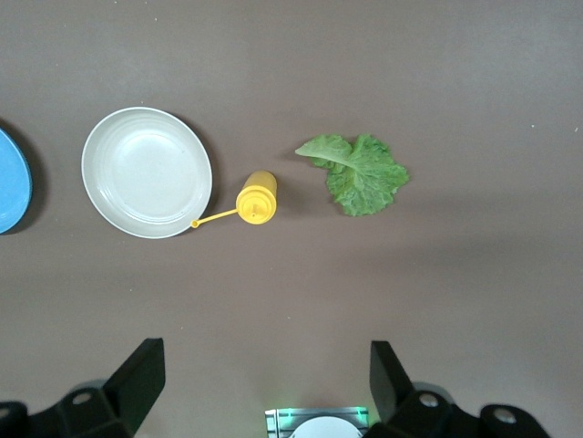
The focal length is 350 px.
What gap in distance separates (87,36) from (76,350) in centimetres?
53.6

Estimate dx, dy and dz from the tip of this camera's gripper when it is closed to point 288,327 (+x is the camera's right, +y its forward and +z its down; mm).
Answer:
(1, 460, 129)

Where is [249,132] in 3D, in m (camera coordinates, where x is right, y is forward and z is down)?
(-0.067, 0.533, -0.132)

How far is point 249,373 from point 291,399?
0.098 metres

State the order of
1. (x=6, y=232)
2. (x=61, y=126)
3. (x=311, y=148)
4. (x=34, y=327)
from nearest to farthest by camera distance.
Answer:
(x=311, y=148)
(x=61, y=126)
(x=6, y=232)
(x=34, y=327)

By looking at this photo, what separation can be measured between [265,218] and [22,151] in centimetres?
42.8

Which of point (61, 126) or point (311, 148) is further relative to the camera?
point (61, 126)

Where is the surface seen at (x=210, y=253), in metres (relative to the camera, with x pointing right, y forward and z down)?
(-0.138, 0.588, 0.054)

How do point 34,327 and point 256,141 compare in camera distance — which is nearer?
point 256,141

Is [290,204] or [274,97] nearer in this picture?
[274,97]

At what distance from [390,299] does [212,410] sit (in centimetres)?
40.4

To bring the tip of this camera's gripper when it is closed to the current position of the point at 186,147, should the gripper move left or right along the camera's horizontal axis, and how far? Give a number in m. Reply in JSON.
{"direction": "left", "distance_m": 0.152}

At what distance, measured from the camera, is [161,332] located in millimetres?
633

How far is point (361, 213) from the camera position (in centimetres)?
55.4

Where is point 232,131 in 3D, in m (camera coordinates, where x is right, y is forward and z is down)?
(-0.092, 0.532, -0.134)

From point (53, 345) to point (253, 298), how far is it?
389mm

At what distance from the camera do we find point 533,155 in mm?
532

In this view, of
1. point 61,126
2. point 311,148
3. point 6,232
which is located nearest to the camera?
point 311,148

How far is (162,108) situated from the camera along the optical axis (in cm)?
52.5

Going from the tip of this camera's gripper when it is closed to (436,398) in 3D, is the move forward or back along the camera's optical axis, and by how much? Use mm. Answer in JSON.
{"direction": "back", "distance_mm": 60}

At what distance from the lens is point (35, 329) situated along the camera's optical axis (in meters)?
0.637

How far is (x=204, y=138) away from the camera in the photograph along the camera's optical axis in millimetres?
536

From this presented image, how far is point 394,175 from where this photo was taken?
529 millimetres

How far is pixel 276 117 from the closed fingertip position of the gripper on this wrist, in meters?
0.420

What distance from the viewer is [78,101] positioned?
0.525 metres

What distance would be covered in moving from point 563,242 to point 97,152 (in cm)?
75.1

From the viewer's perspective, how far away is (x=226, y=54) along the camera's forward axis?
502mm
